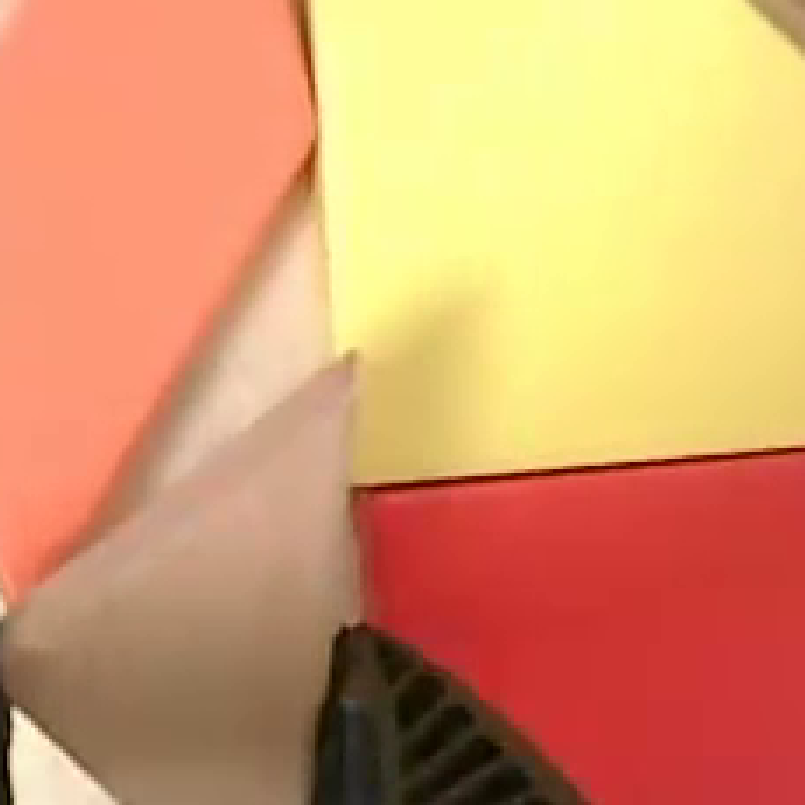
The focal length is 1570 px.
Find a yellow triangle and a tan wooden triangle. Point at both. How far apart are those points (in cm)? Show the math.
Yellow triangle: at (621, 236), depth ~ 12.6 cm
Tan wooden triangle: at (169, 656), depth ~ 11.7 cm
Difference across the image ~ 4.8 cm
Depth difference = 12.6 - 11.7 = 0.9 cm
Total distance = sqrt(difference across the image**2 + depth difference**2) = sqrt(4.8**2 + 0.9**2) = 4.9 cm
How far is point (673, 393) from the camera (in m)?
0.129
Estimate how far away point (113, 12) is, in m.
0.121
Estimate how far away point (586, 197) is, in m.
0.125
